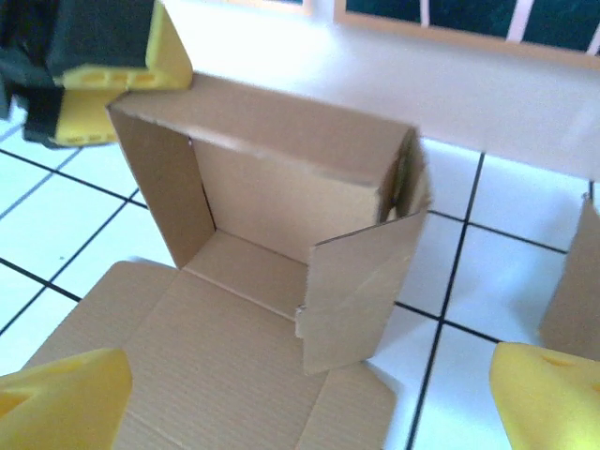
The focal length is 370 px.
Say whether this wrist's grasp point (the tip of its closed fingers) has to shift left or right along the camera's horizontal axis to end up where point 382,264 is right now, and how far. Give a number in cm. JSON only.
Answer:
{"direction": "right", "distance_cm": 3.5}

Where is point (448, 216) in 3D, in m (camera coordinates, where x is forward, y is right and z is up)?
(0.332, 0.134, 0.012)

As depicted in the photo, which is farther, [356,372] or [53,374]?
[356,372]

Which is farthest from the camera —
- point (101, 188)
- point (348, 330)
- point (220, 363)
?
point (101, 188)

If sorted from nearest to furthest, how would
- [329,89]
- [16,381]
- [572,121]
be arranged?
[16,381] < [572,121] < [329,89]

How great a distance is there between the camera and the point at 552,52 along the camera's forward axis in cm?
28.8

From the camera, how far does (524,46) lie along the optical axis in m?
0.29

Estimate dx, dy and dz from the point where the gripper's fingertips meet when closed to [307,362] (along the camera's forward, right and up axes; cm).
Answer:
(14.3, 0.3, -5.1)

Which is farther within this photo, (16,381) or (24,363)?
(24,363)

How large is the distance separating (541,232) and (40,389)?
359 mm

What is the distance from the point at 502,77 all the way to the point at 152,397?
37.5cm

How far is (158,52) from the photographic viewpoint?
170mm

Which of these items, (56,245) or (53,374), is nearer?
(53,374)

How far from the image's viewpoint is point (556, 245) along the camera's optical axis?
12.17 inches

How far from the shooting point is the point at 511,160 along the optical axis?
37.0cm

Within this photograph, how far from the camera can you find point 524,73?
30.8 centimetres

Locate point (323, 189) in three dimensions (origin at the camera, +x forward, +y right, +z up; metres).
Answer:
(0.234, 0.015, 0.025)

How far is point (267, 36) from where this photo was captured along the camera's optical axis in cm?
38.6

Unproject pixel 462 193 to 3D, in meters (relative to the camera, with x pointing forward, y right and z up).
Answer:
(0.347, 0.153, 0.033)

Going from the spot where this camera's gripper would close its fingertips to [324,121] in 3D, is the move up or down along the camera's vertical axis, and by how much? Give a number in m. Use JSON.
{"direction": "up", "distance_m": 0.086}

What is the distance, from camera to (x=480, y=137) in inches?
14.42

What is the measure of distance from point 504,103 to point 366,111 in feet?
0.44

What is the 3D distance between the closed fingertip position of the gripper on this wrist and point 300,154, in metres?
0.10

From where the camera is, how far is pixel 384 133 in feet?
0.56

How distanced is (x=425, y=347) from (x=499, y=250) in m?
0.11

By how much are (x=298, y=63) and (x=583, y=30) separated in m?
0.25
